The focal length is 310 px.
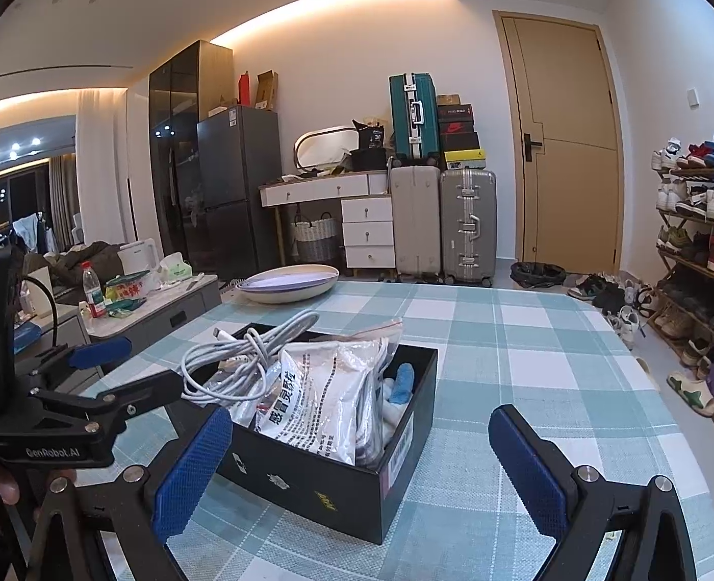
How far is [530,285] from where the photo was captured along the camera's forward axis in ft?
3.618

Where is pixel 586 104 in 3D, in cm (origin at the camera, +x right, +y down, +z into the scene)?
(170.5, -146.7, 157.7)

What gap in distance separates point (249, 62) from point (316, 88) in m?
0.860

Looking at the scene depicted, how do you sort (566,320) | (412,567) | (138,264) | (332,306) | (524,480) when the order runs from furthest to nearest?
1. (138,264)
2. (332,306)
3. (566,320)
4. (412,567)
5. (524,480)

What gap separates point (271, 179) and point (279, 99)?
78.1 cm

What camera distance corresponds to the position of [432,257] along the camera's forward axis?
1.963 meters

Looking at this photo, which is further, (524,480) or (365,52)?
(365,52)

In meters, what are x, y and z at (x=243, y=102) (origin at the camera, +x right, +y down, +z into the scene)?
(-0.986, -1.673, 2.264)

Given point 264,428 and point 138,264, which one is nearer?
point 264,428

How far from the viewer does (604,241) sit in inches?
73.73

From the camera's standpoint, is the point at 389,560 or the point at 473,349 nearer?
the point at 389,560

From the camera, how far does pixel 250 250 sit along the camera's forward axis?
2368mm

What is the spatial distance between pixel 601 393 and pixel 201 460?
1.119ft

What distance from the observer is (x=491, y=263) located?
1.819 m

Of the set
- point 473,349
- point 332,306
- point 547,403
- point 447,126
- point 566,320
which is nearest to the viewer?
point 547,403

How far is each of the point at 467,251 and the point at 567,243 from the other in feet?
3.198

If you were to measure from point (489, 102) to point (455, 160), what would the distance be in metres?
0.677

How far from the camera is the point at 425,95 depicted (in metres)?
1.669

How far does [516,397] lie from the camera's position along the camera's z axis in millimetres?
258

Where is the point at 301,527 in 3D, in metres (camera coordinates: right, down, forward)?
(-0.036, 0.147, 0.153)

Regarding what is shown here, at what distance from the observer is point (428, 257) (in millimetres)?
1971

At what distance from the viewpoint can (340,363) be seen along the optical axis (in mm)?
174

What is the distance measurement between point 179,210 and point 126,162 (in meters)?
1.112
